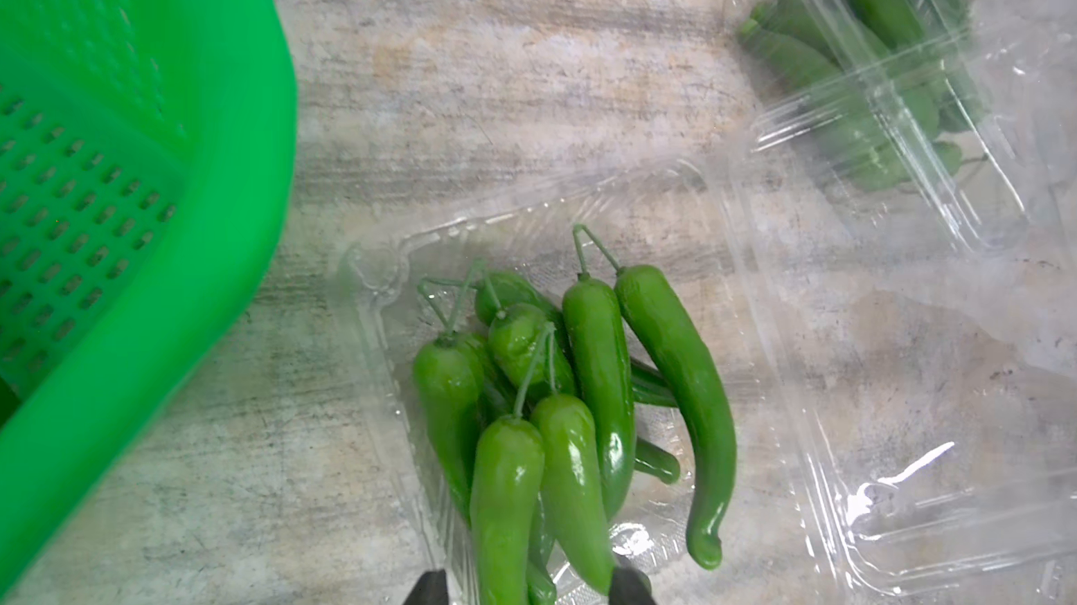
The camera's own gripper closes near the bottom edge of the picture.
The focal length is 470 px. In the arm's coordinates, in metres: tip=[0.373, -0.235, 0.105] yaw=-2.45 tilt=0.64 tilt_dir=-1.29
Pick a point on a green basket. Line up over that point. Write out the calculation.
Green basket: at (88, 97)
Spot straight below the gripper: (496, 547)
Error right in the image ≈ -0.127 m
Error up in the image ≈ 0.129 m
Image right, in the arm's axes = (cos(yaw), sin(yaw)) = (cos(-2.45), sin(-2.45)) = (-0.770, -0.638)
Image up, in the arm's axes = (-sin(yaw), cos(yaw)) = (0.638, -0.770)
Move = error right × image right + error up × image up = -0.127 × (-0.770, -0.638) + 0.129 × (0.638, -0.770) = (0.180, -0.018) m
Goal = tip + move = (0.373, -0.235) + (0.180, -0.018) = (0.553, -0.253) m
Length of the move = √(0.180² + (-0.018)²) = 0.181 m
Lined up before the move (within 0.02 m)? 0.181 ≥ 0.02, so no
